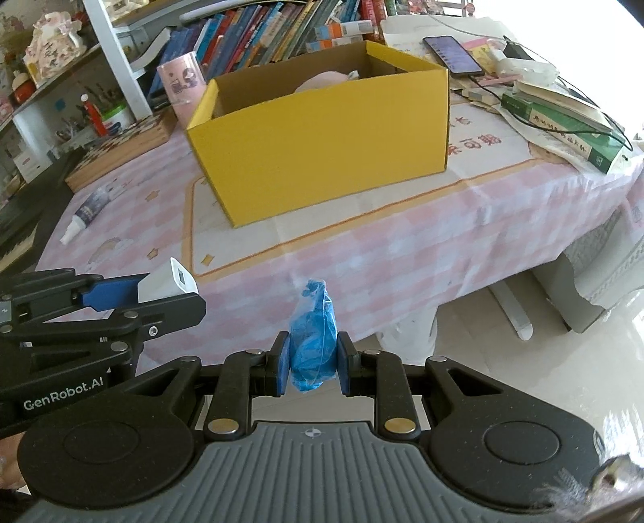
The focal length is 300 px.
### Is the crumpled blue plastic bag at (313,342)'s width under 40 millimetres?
Yes.

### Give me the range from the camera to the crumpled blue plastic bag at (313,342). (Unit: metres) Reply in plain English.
Along the camera's viewing axis, the crumpled blue plastic bag at (313,342) is 0.133 metres out.

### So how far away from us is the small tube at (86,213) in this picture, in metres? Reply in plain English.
In this image, the depth of the small tube at (86,213) is roughly 0.399 metres.

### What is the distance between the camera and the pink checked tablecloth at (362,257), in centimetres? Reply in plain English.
Seen from the camera, the pink checked tablecloth at (362,257) lies at a depth of 26.7 centimetres.

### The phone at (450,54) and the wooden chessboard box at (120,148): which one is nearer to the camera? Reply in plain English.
In the depth comparison of the phone at (450,54) and the wooden chessboard box at (120,148), the closer one is the phone.

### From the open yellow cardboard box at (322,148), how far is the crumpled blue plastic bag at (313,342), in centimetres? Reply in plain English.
The distance separating the open yellow cardboard box at (322,148) and the crumpled blue plastic bag at (313,342) is roughly 18.4 centimetres.

